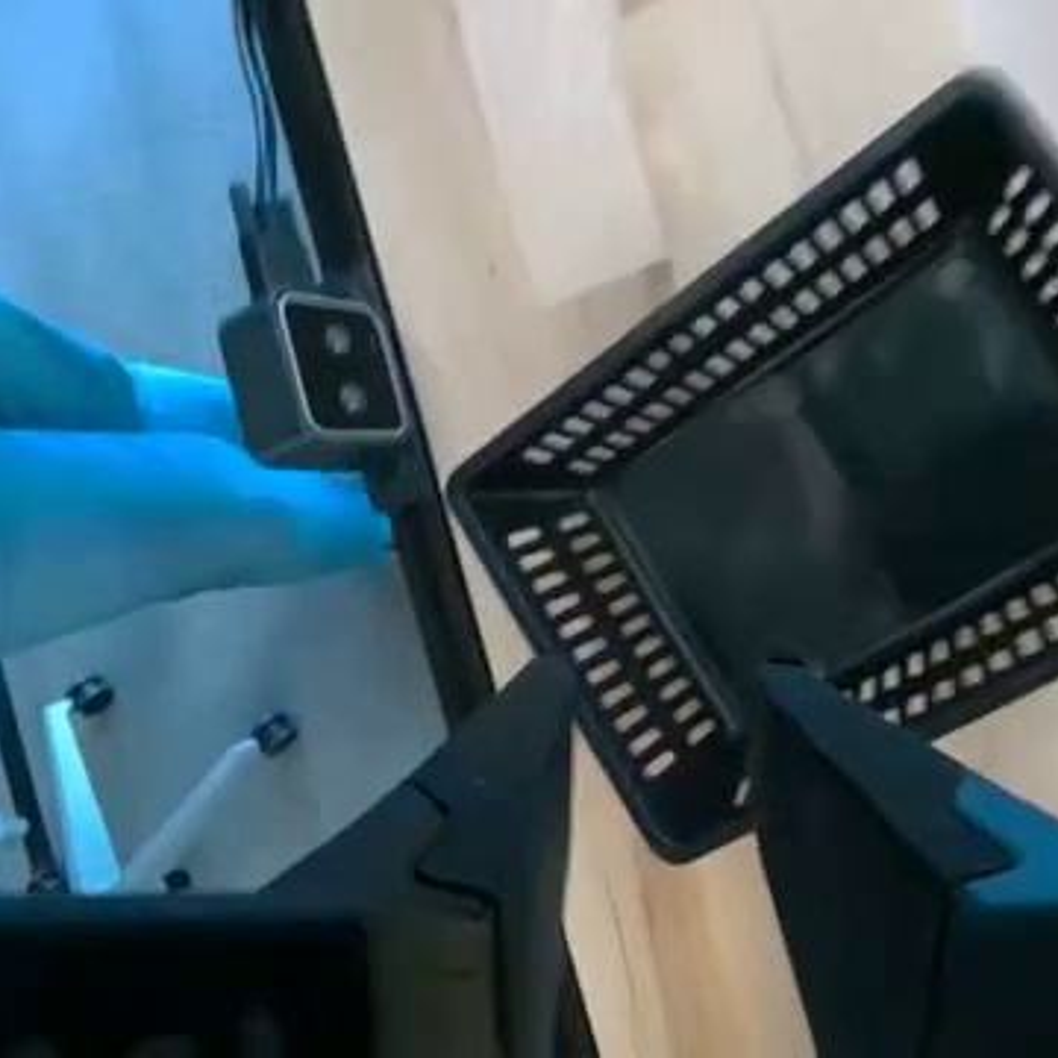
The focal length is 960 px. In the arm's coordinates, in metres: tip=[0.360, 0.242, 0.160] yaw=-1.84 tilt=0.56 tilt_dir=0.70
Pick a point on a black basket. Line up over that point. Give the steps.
Black basket: pixel (909, 486)
Going straight down, the gripper lands at: (895, 572)
Gap right in the image ~ 0.004 m
Gap up in the image ~ 0.024 m
Image right, in the arm's axes = (cos(yaw), sin(yaw)) = (cos(-1.84), sin(-1.84)) = (-0.266, -0.964)
Image up, in the arm's axes = (-sin(yaw), cos(yaw)) = (0.964, -0.266)
Move = gap right * image right + gap up * image up = 0.004 * (-0.266, -0.964) + 0.024 * (0.964, -0.266) = (0.022, -0.010) m
New position = tip + move = (0.360, 0.242) + (0.022, -0.010) = (0.382, 0.232) m
Length of the move = sqrt(0.022**2 + (-0.010)**2) = 0.024 m
Already lined up (within 0.02 m)? 0.024 >= 0.02, so no
